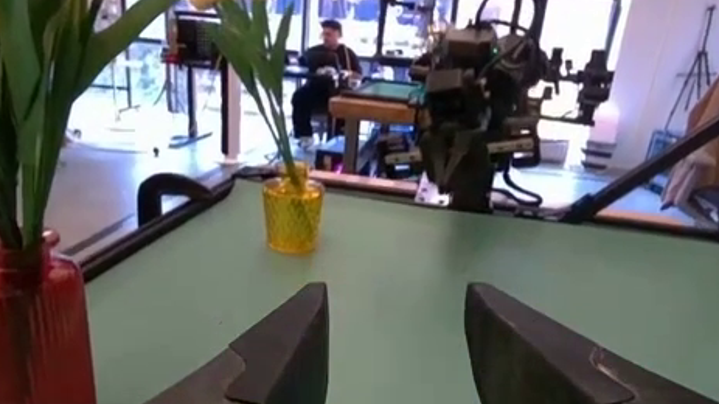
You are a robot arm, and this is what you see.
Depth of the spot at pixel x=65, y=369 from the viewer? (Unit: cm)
~26.6 centimetres.
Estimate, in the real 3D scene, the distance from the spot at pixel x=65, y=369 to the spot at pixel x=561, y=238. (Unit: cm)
~62.5 centimetres.
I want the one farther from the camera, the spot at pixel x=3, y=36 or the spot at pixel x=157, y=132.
The spot at pixel x=157, y=132.
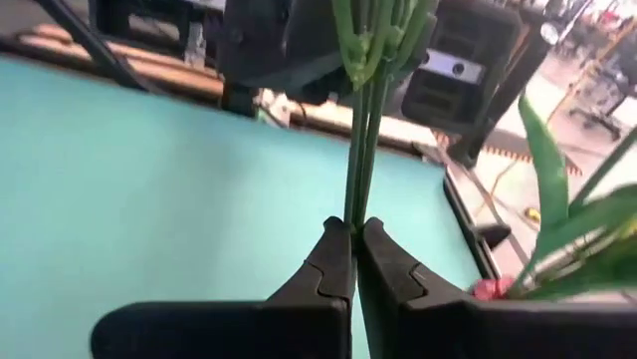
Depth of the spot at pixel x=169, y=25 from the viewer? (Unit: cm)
~15.7 centimetres.
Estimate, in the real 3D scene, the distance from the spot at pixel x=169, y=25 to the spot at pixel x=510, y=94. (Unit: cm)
~263.3 centimetres.
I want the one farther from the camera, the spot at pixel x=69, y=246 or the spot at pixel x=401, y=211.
The spot at pixel x=401, y=211.
